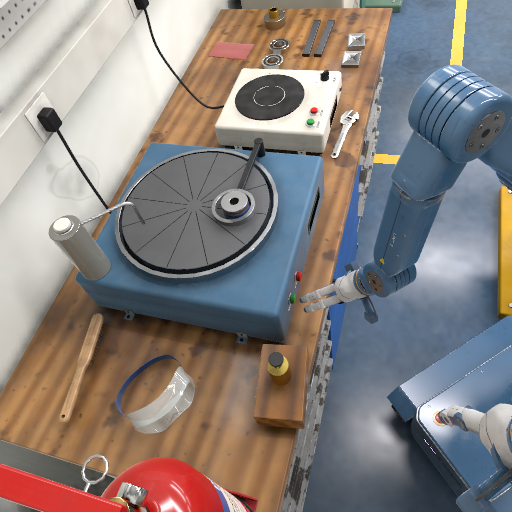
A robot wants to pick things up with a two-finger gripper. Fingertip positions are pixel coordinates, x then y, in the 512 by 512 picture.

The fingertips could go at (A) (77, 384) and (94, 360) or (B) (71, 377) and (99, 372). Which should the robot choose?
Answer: B

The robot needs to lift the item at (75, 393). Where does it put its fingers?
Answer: [[76, 360], [103, 359]]

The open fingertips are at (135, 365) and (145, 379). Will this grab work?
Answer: Yes

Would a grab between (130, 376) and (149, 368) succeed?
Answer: No

